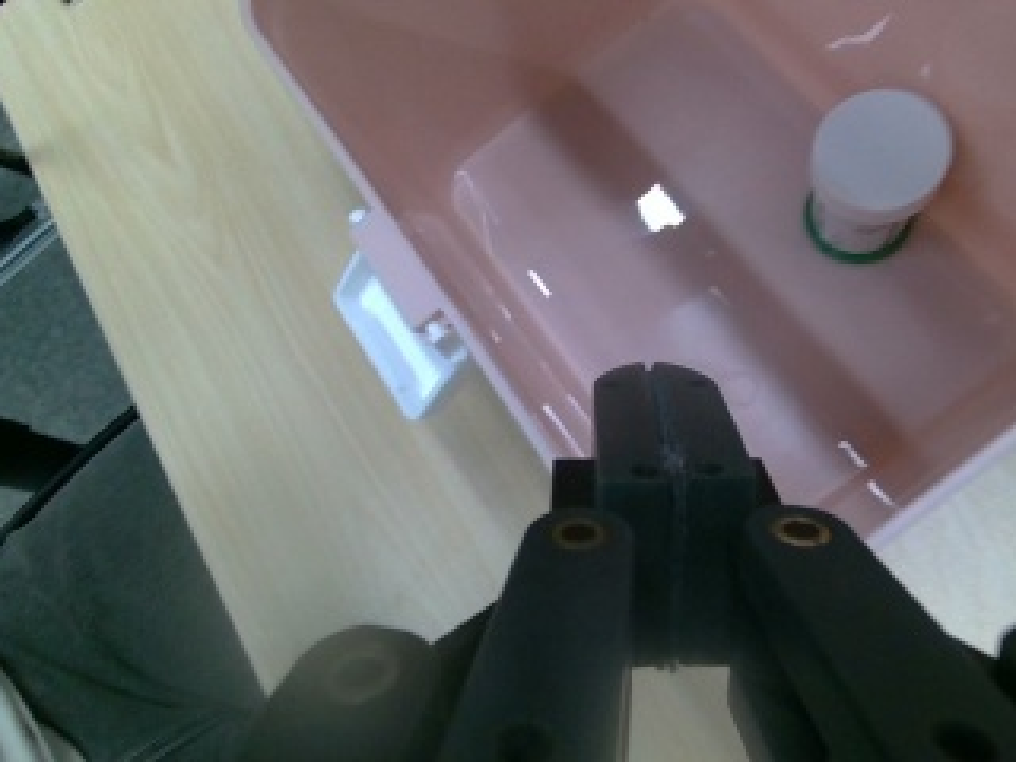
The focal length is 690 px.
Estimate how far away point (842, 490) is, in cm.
24.7
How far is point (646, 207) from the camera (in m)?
0.282
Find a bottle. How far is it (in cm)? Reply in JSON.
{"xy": [874, 169], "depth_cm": 20.9}
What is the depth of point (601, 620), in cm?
6.1
